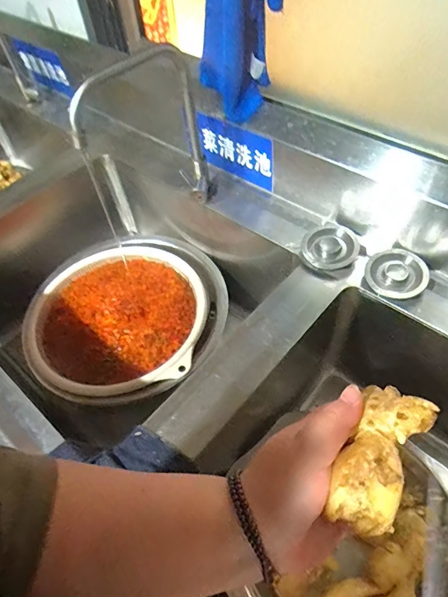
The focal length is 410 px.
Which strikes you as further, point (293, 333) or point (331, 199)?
point (331, 199)

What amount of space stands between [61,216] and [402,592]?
0.848 meters

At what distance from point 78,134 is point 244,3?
0.968ft

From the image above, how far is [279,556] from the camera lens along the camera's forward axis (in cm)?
23.9

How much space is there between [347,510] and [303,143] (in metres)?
0.520

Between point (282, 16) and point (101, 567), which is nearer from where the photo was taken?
point (101, 567)

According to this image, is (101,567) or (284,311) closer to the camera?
(101,567)

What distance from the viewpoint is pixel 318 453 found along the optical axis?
24.3 cm

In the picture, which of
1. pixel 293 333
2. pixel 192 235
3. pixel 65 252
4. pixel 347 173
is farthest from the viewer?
pixel 65 252

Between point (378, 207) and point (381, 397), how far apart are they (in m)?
0.422

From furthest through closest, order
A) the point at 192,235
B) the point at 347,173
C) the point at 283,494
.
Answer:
the point at 192,235, the point at 347,173, the point at 283,494

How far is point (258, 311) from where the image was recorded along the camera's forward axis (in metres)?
0.576

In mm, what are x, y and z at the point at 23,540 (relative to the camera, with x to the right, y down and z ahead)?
(-116, 140, 239)

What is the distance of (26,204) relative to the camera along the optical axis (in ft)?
2.584

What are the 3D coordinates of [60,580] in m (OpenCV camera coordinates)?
(-0.093, 0.161, 0.235)

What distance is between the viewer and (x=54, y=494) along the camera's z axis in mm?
257

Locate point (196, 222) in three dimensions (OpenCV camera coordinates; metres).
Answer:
(-0.053, -0.144, 0.778)

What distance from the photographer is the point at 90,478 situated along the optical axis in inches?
10.59

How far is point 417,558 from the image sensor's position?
539mm

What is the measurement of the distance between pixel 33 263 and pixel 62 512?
0.735 m

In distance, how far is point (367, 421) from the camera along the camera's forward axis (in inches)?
9.94

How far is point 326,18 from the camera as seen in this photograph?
57.8cm
